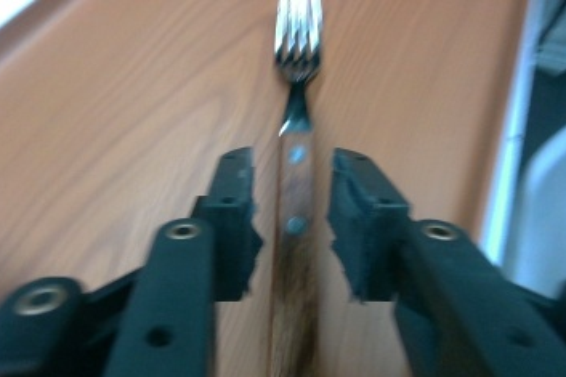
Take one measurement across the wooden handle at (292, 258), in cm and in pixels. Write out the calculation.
Physical size ~ 1.3 cm
Opposite edges: (274, 258), (315, 258)
Apparent size = 315 - 274 = 41 px
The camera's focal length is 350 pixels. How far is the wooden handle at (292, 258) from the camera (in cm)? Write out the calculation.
Depth = focal length * physical size / apparent size = 350 * 1.3 / 41 = 11.1 cm
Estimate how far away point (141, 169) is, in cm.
15.2
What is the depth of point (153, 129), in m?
0.163
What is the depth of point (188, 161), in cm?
15.2
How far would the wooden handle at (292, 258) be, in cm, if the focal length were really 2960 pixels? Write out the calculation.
Depth = focal length * physical size / apparent size = 2960 * 1.3 / 41 = 93.9 cm
